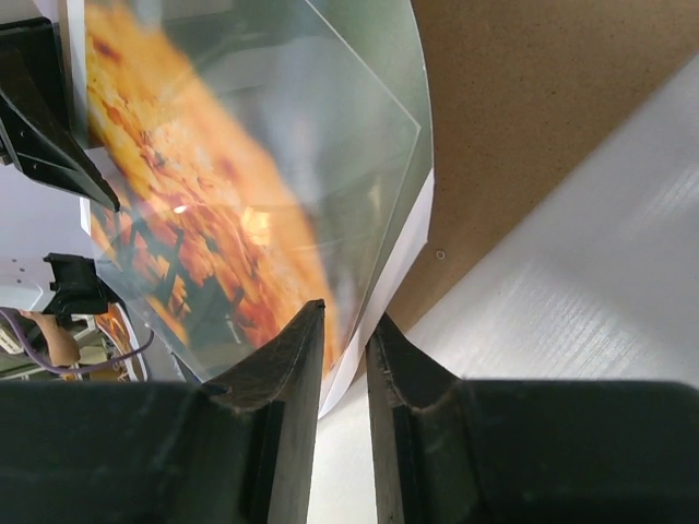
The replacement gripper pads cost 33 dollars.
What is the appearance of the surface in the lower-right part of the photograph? A smooth, shiny white surface
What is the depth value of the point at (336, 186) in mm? 212
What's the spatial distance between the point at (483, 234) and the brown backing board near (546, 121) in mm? 47
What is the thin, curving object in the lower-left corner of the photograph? It appears to be a purple cable.
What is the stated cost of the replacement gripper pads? The stated cost of the replacement gripper pads is 33 dollars.
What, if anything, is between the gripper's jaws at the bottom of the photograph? The edge of a glossy sheet printed with a food picture
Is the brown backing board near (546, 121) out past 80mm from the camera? Yes.
